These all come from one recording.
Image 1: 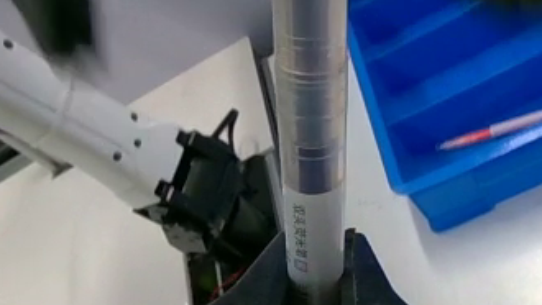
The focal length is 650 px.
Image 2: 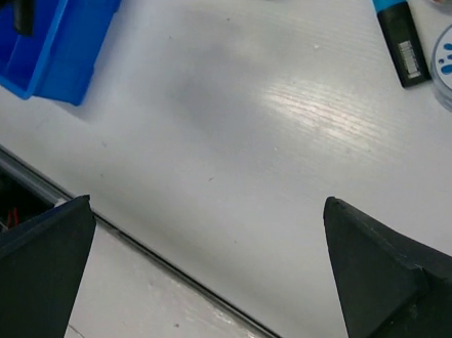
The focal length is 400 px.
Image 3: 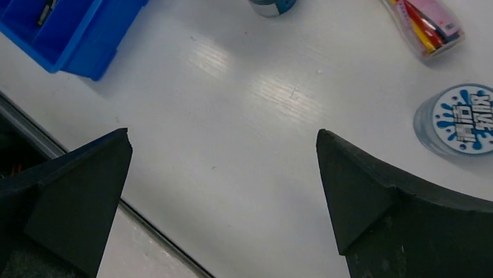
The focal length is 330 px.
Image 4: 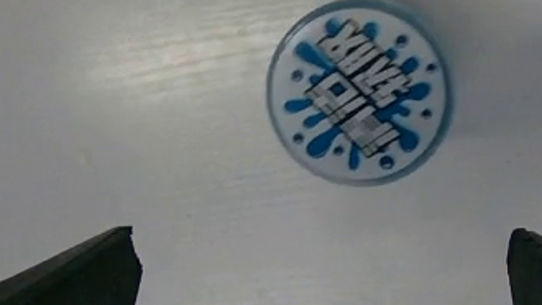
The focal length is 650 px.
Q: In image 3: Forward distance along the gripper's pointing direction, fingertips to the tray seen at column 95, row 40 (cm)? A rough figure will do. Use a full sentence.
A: Measured along the approach axis, the fingertips are short of the tray seen at column 95, row 40 by 26 centimetres.
